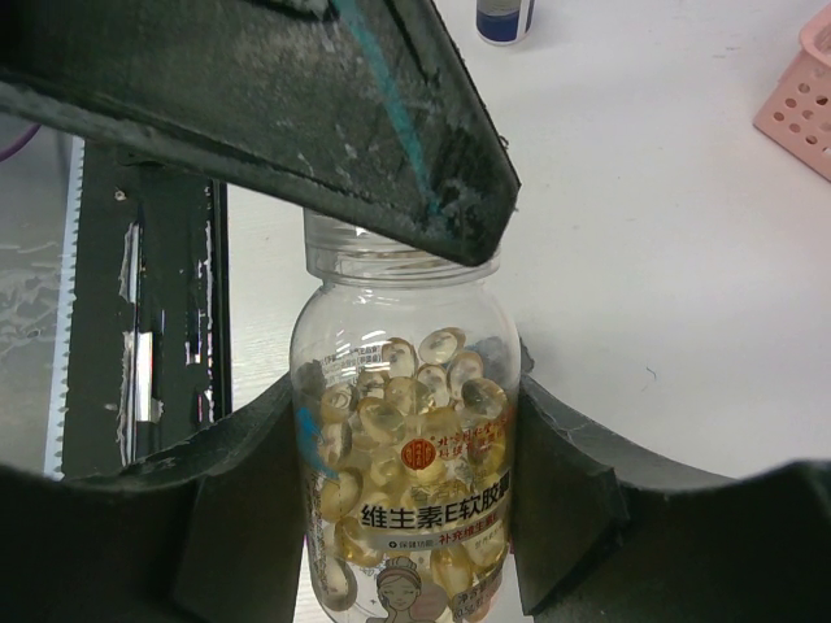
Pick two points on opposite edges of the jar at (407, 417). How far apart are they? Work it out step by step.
Real size ≈ 4.4 cm
Edge pixels: (296, 417), (514, 417)
Size in pixels = 514 - 296 = 218 px
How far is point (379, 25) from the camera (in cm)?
6.1
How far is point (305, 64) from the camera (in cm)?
6.3
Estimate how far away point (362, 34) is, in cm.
6.1
